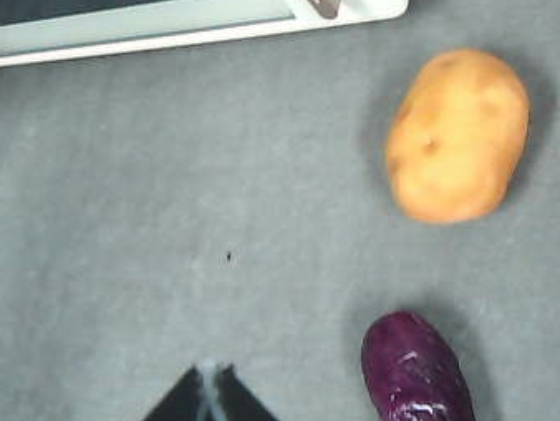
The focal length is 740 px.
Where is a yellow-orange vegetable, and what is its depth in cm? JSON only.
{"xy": [458, 133], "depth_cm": 35.6}
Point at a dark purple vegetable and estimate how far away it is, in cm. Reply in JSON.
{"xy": [413, 378], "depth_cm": 34.4}
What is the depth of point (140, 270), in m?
0.484
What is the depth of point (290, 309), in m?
0.429
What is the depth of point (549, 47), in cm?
40.6
